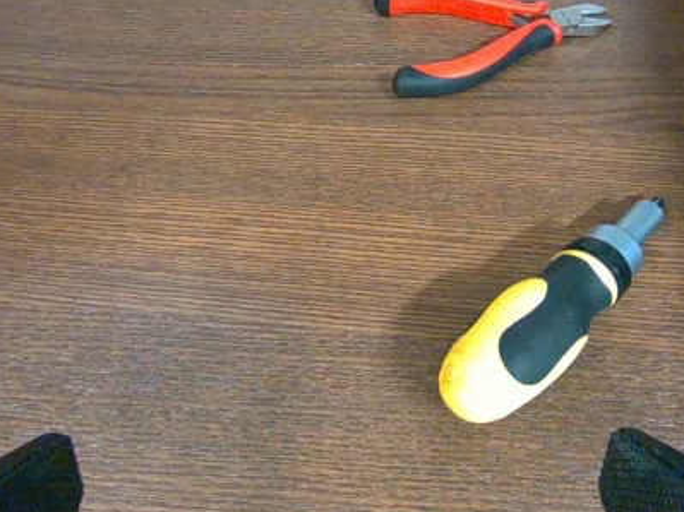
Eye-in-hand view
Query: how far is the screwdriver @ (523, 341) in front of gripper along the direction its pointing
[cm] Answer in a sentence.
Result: The along-axis distance from the fingertips to the screwdriver @ (523, 341) works out to 6.6 centimeters.
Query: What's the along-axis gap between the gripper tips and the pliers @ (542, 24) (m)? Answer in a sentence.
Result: Moving straight along its axis, the tool tip reaches the level of the pliers @ (542, 24) after 0.204 meters.
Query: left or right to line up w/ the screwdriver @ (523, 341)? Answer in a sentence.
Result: The side of the gripper that the screwdriver @ (523, 341) is on is the right.
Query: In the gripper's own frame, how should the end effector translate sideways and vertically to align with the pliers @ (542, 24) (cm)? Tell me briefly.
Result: Shift 9.0 centimeters right and 6.0 centimeters up.
